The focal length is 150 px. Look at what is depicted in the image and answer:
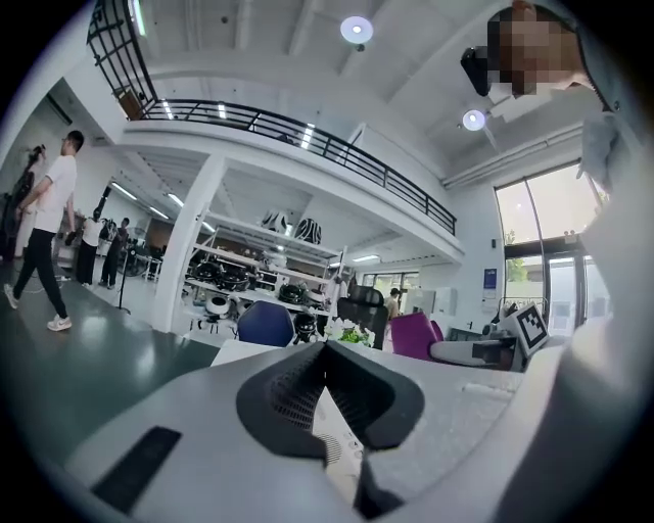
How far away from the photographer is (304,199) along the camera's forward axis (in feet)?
9.630

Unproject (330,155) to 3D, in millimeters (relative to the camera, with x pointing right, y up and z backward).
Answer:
(101, 1924, -2442)

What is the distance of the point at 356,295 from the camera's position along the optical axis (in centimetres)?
136.5

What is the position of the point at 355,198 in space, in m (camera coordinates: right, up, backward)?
(0.451, 0.961, -2.187)

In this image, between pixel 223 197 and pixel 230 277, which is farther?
pixel 223 197

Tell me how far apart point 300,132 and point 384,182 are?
1814 mm

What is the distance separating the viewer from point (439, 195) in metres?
3.448

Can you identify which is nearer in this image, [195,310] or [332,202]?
[195,310]

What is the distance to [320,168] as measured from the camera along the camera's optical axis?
6.493 feet

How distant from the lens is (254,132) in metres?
2.009

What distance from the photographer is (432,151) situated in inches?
132.89

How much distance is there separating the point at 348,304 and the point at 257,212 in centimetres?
382.4

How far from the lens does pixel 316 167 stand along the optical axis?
1975mm

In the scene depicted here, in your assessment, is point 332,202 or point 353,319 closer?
point 353,319

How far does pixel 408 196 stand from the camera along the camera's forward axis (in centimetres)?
277.8

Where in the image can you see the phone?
(333, 434)

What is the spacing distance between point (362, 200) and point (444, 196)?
10.515 ft

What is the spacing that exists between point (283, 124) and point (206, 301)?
10.561 feet
